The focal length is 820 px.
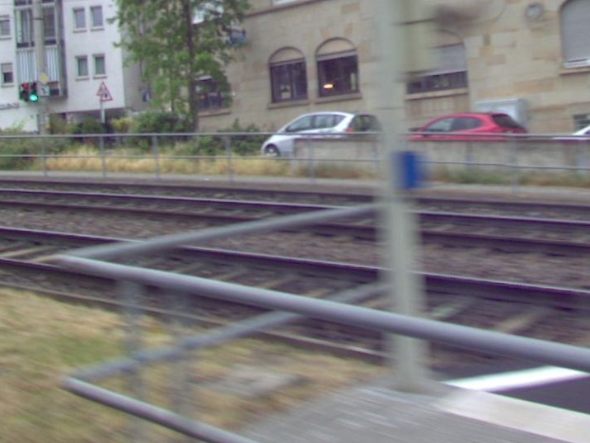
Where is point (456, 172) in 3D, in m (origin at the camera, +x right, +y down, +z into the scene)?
(3.00, -0.88, 15.20)

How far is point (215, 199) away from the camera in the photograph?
15.0 metres

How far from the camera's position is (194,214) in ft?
46.0

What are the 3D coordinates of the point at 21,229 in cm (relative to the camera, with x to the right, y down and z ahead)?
(-407, 10, 1252)

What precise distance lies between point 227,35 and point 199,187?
17.6 m

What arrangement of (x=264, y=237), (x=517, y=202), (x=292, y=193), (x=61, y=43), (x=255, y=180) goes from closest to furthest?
(x=264, y=237) < (x=517, y=202) < (x=292, y=193) < (x=255, y=180) < (x=61, y=43)

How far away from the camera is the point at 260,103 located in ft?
102

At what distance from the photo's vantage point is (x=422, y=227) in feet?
37.8

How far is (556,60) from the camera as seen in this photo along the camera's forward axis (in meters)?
22.8

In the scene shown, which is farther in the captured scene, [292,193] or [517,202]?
[292,193]

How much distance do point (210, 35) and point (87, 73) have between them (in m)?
28.0

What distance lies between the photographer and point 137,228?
40.2 ft

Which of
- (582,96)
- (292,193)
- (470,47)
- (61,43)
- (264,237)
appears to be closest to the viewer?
(264,237)

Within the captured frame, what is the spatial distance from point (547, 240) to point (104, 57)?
49.9 meters

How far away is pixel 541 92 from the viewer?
2331 centimetres

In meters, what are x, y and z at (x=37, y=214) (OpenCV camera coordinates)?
(-4.45, -0.15, 14.48)

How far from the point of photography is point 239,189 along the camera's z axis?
14949 millimetres

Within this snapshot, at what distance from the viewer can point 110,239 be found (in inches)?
446

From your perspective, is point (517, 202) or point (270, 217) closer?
point (517, 202)

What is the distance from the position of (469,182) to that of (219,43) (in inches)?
676

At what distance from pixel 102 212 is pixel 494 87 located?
47.6 feet

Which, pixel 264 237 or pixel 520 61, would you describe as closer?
pixel 264 237

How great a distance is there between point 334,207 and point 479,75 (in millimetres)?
13545
